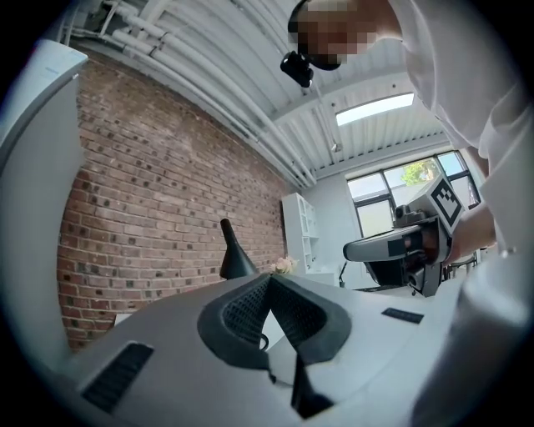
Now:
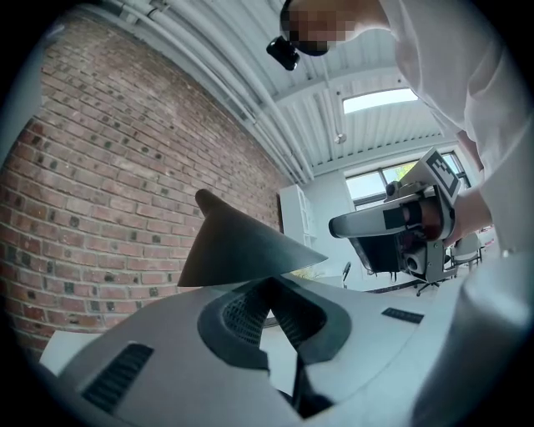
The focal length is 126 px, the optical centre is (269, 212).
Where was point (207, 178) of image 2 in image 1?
[221, 199]
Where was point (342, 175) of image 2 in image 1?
[343, 178]
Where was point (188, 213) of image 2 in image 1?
[210, 227]
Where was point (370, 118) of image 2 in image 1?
[367, 124]
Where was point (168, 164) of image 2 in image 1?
[192, 192]
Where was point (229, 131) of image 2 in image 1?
[236, 152]
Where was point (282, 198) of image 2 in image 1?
[284, 204]
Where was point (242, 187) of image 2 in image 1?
[248, 200]
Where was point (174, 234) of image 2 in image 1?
[201, 242]
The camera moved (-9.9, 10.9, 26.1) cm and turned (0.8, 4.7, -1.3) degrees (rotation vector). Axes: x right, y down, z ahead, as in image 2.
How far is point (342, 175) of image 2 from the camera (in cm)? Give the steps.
Match in image 1: (343, 178)
Lens distortion: too large to triangulate
Depth ~ 250.9 cm
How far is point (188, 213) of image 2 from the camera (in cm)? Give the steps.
Match in image 1: (210, 227)
Lens distortion: too large to triangulate
Depth ~ 62.4 cm
